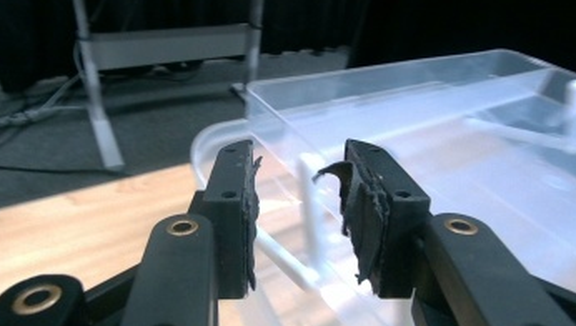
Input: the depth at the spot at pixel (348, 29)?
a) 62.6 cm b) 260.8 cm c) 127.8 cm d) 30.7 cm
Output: b)
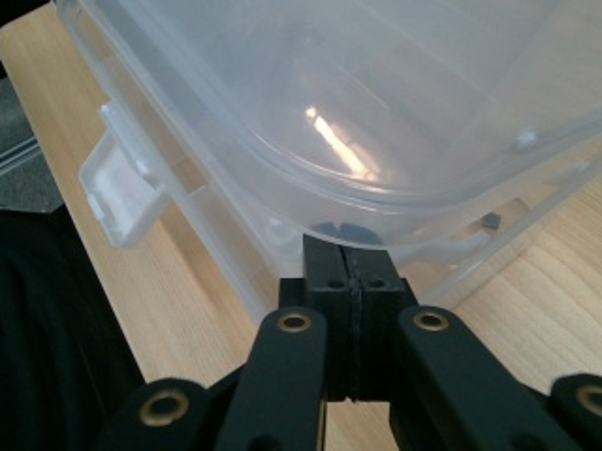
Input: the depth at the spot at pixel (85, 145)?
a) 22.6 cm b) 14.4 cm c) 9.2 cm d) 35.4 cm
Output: d)
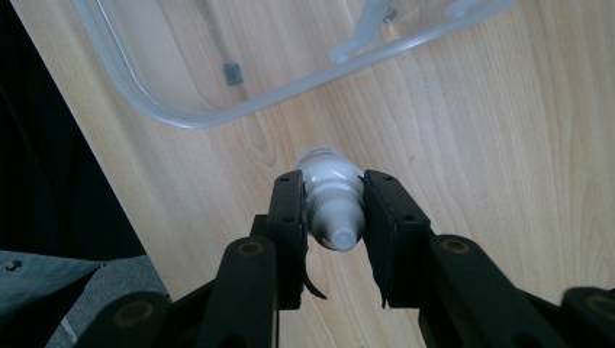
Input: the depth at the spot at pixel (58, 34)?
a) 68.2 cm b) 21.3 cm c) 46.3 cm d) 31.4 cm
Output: b)
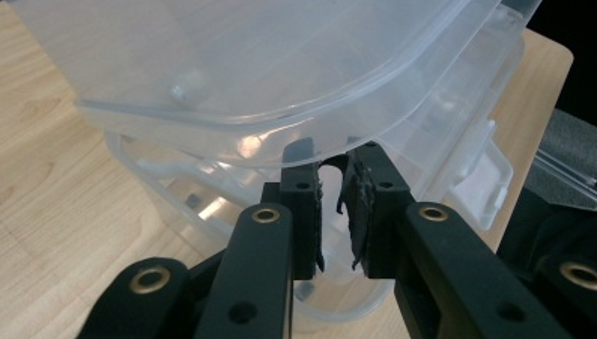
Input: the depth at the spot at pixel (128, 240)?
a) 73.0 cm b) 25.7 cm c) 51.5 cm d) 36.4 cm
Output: b)
